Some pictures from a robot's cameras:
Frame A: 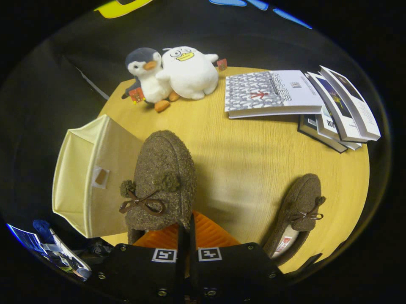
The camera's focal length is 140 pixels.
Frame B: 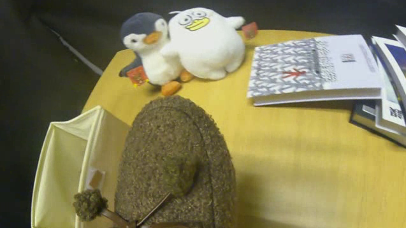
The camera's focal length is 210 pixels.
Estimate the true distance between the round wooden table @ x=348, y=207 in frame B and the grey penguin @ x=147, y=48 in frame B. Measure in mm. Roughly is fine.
493
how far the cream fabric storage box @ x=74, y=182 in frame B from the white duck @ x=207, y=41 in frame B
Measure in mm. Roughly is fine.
457
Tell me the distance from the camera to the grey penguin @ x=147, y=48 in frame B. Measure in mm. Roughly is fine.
393
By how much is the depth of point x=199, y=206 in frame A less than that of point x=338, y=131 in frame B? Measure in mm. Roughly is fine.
50
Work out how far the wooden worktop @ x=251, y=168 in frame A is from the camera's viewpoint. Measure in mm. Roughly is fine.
288
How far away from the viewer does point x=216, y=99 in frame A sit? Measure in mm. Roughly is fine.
394
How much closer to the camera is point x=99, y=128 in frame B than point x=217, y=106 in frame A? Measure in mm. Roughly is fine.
79
